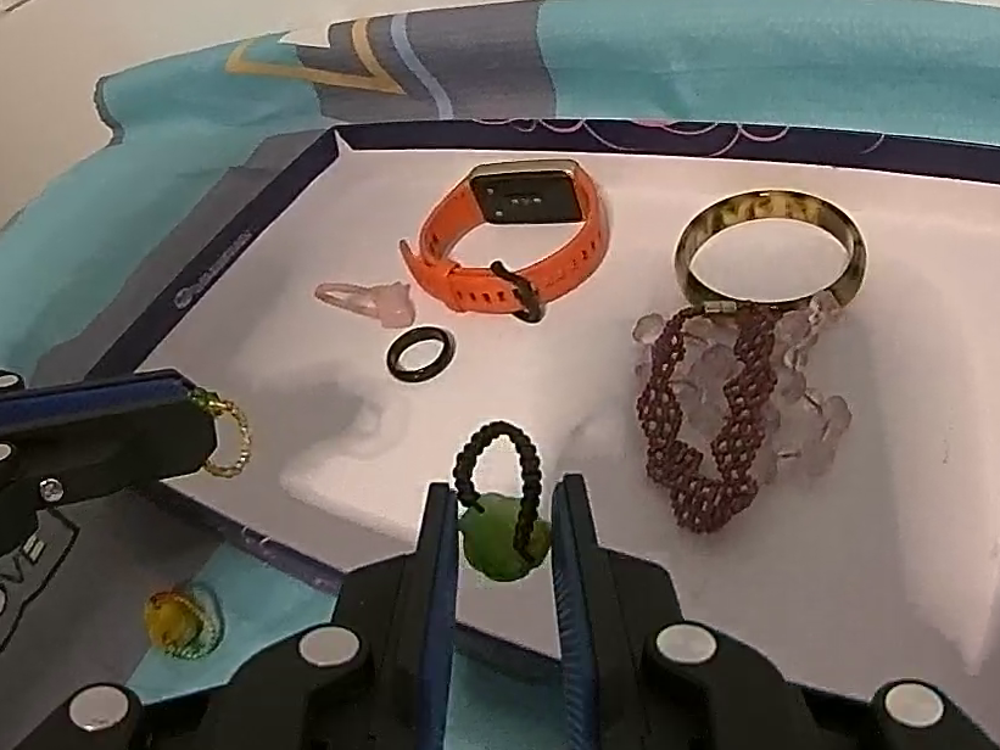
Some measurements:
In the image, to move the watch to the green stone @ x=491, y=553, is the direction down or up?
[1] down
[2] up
[1] down

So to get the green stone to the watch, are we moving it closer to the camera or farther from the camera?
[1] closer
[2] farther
[2] farther

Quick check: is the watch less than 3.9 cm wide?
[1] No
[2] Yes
[1] No

